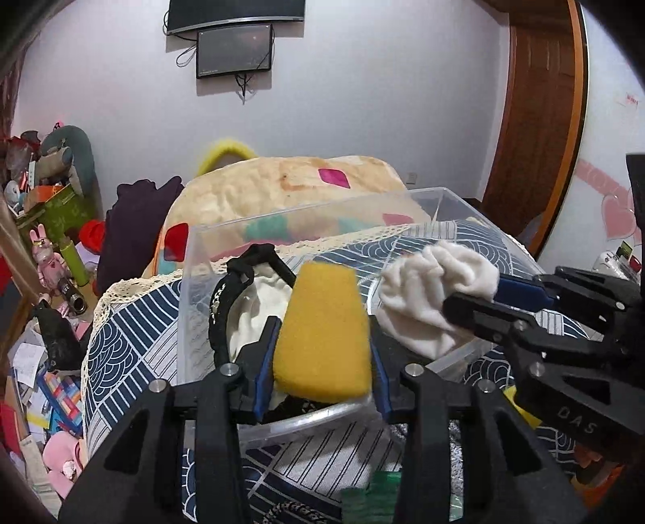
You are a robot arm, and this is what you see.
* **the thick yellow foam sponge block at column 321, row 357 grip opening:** 4 centimetres.
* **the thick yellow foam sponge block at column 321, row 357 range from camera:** 9 centimetres.
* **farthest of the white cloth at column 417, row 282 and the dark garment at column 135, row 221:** The dark garment.
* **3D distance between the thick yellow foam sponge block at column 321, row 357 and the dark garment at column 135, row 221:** 65 centimetres.
